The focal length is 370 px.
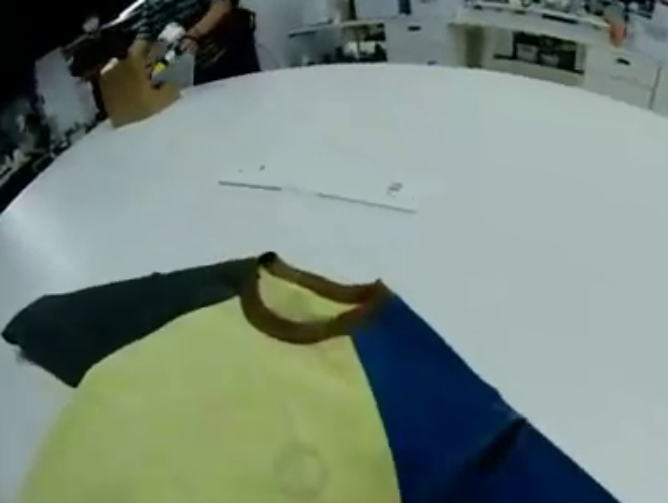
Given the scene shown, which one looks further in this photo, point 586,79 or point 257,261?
point 586,79

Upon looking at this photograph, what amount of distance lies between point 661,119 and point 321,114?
2.259 feet

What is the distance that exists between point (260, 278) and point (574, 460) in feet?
0.91

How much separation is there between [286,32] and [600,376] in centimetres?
276.6

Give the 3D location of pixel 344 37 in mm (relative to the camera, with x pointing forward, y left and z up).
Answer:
(2683, 7, 1771)

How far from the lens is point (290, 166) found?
490mm

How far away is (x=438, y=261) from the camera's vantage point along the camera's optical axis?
0.30 meters

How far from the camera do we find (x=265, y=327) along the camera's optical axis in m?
0.28

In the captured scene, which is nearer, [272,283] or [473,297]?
[473,297]

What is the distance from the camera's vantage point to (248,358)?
26.1 cm

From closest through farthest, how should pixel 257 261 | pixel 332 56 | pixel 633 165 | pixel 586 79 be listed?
1. pixel 257 261
2. pixel 633 165
3. pixel 586 79
4. pixel 332 56

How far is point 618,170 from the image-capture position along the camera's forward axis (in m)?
0.38

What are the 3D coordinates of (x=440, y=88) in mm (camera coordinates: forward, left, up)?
(661, -189, 331)

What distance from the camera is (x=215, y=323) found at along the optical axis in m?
0.30

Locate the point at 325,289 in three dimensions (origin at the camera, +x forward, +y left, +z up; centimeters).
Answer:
(29.2, 0.7, -2.9)

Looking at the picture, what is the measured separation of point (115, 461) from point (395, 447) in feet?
0.72

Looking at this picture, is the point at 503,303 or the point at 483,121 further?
the point at 483,121

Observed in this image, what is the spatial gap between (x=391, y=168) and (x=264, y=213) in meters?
0.16

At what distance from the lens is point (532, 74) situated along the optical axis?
3511 mm

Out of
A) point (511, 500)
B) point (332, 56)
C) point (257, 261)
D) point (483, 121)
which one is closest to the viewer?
point (511, 500)

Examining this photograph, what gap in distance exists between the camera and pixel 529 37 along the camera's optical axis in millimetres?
3507

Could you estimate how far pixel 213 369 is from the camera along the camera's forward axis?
0.861 feet

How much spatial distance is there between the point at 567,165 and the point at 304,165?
337 mm
